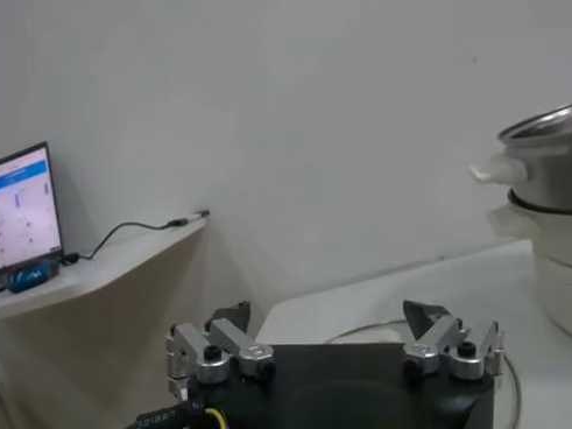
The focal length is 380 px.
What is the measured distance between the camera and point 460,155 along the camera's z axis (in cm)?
65.1

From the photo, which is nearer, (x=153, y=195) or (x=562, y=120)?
(x=562, y=120)

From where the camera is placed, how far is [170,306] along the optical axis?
2.789 feet

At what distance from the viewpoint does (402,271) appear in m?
0.724

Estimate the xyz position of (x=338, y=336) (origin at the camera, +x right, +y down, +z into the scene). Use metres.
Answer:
(0.077, 0.177, 0.552)

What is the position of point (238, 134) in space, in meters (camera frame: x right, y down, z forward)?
(-0.090, -0.151, 0.734)

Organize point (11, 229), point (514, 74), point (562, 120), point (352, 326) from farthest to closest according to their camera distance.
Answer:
1. point (11, 229)
2. point (514, 74)
3. point (352, 326)
4. point (562, 120)

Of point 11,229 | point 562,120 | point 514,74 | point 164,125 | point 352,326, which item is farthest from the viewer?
point 11,229

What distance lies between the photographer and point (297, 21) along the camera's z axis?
0.666 metres

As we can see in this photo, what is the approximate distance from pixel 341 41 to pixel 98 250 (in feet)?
1.947

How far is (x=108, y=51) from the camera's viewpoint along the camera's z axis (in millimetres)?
758

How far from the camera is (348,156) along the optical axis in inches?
27.37

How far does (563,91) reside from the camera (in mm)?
594

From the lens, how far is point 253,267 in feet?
2.583

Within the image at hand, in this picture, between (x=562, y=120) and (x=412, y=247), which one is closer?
(x=562, y=120)

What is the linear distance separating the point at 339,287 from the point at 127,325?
497 mm

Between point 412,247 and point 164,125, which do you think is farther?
point 164,125

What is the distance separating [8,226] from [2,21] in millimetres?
410

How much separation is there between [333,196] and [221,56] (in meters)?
0.329

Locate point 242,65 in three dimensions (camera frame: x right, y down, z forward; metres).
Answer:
(-0.078, -0.270, 0.705)

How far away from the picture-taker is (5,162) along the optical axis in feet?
2.746

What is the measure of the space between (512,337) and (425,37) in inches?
18.93

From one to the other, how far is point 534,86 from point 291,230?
485 mm
